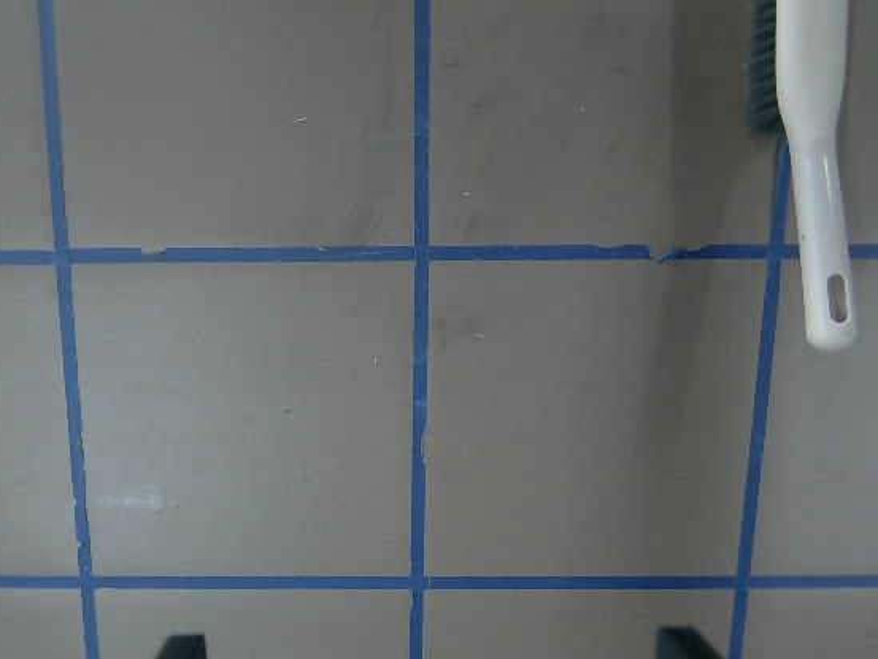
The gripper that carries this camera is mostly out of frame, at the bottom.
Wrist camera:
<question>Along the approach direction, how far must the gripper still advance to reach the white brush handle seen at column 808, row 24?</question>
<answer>approx. 284mm</answer>
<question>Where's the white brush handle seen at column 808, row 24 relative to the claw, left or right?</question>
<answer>right</answer>
